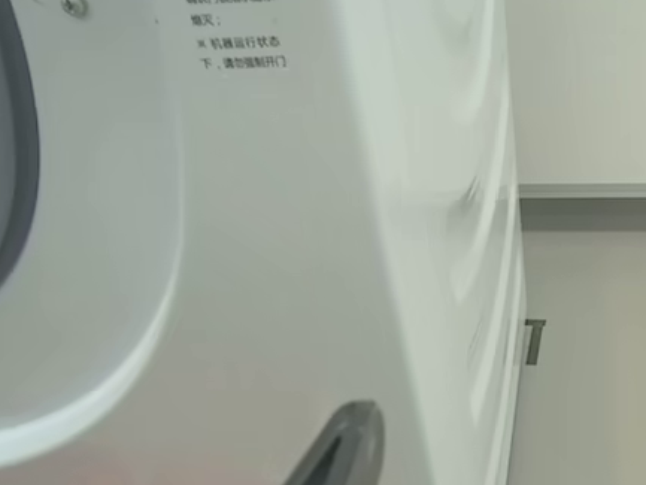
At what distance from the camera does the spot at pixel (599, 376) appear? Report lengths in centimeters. 71.5
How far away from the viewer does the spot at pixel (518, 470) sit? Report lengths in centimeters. 62.7
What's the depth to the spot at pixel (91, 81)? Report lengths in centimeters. 31.3
